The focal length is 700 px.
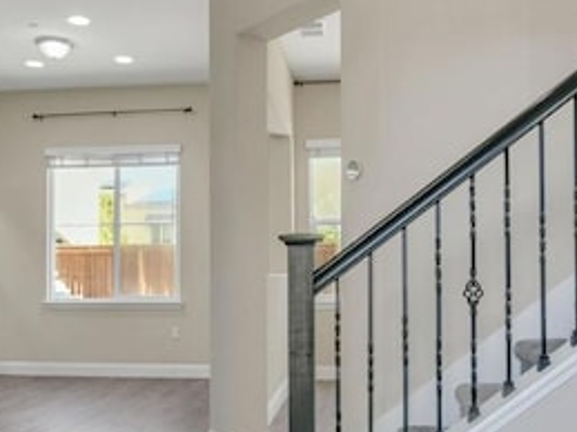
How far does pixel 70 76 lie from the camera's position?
7128mm

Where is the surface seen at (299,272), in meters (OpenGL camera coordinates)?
(0.03, -0.18, -2.16)

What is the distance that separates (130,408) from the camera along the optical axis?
560cm

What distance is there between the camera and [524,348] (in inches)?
102

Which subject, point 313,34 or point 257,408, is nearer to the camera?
point 257,408

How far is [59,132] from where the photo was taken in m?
7.55

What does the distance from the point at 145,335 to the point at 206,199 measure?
61.3 inches

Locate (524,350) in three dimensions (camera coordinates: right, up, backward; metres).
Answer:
(0.88, -0.51, -2.59)

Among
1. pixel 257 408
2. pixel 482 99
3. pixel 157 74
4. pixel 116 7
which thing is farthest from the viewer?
pixel 157 74

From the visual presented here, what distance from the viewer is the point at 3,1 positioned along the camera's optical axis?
17.0 feet

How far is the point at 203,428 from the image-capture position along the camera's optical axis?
16.1 feet

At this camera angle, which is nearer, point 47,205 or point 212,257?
point 212,257

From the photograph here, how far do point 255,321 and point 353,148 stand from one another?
142 centimetres

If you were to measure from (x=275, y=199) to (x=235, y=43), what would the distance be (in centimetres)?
246

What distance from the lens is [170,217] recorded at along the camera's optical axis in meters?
7.38

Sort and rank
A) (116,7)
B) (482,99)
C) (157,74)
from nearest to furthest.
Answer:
(482,99) < (116,7) < (157,74)

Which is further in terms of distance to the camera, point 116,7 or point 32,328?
point 32,328

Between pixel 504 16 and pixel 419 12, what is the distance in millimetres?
363

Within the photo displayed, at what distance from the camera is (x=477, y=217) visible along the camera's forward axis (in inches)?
121

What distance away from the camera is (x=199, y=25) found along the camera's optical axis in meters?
5.71

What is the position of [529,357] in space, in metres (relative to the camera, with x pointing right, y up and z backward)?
(0.88, -0.52, -2.55)

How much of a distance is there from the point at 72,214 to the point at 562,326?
586 cm

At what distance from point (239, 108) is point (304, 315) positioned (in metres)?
2.27
